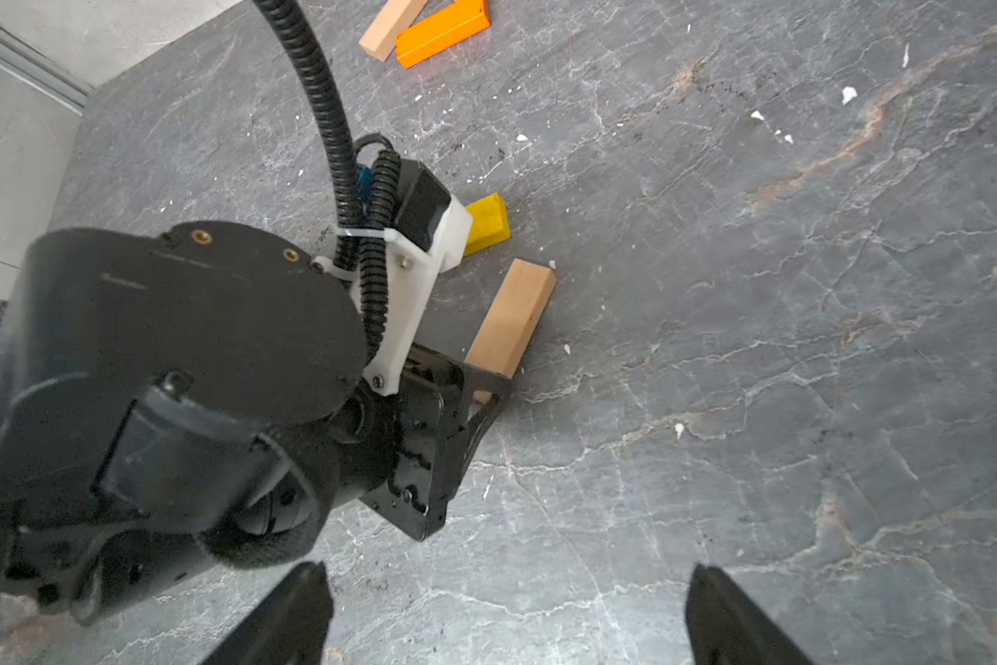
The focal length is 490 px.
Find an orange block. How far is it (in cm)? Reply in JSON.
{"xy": [463, 20], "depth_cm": 41.9}
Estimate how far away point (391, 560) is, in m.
0.315
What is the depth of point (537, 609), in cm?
27.1
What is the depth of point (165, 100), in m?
0.634
